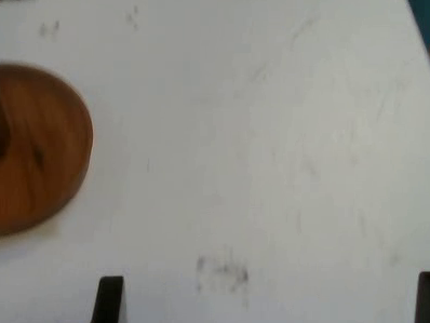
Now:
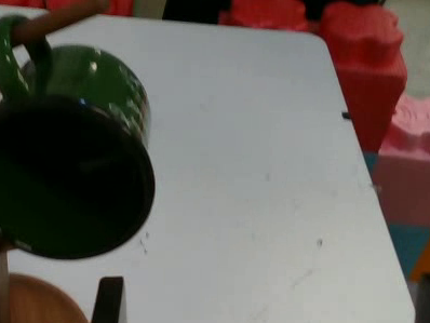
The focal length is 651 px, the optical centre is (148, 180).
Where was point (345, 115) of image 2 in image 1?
out of view
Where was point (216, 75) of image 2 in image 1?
out of view
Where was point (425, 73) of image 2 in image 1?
out of view
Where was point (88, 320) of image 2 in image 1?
[82, 99]
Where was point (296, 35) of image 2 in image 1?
out of view
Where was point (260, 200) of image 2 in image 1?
out of view
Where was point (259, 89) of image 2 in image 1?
out of view
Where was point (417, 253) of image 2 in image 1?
out of view
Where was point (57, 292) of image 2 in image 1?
[47, 75]
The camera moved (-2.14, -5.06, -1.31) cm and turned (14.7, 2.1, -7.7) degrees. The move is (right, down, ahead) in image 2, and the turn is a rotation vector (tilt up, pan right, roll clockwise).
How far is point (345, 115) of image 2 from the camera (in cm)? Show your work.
Same point in image 1: out of view, so can't triangulate
Depth ≈ 76.7 cm
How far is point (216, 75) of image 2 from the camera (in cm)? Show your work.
Same point in image 1: out of view, so can't triangulate
Depth ≈ 81.5 cm
